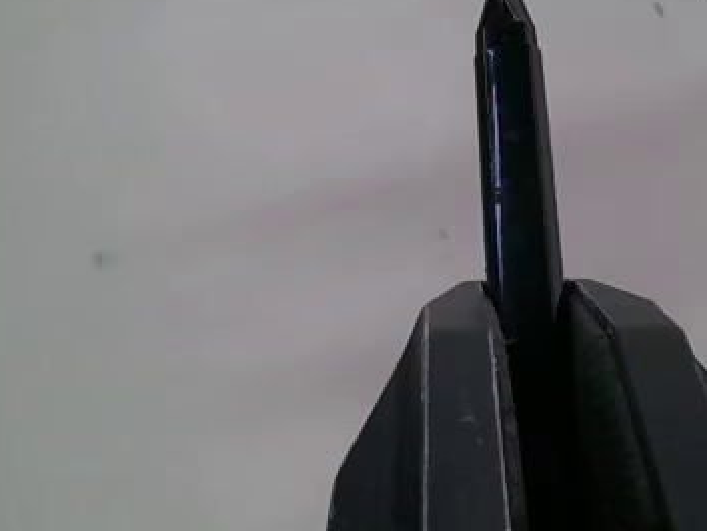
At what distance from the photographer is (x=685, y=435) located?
0.205ft

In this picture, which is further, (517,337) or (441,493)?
(517,337)

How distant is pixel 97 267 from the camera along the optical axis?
204mm

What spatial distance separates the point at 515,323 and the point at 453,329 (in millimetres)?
12

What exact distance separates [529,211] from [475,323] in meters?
0.020

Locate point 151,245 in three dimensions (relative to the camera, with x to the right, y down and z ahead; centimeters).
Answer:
(-5.2, -0.5, 20.9)

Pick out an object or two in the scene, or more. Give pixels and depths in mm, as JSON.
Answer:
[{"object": "marker", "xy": [517, 135], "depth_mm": 99}]

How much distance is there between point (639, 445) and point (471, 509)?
0.049 ft

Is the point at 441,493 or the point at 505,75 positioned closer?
the point at 441,493

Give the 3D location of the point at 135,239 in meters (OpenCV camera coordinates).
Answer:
(-0.056, -0.007, 0.209)

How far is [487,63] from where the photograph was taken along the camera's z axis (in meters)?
0.103

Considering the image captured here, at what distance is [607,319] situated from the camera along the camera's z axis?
2.97 inches

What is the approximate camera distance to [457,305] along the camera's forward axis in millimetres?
88

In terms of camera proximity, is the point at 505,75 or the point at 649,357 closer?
the point at 649,357

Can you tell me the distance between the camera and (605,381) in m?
0.070

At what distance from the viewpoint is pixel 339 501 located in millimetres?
65

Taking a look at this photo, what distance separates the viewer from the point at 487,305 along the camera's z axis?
8.7 cm

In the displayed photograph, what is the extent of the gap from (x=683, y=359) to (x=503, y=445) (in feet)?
0.065
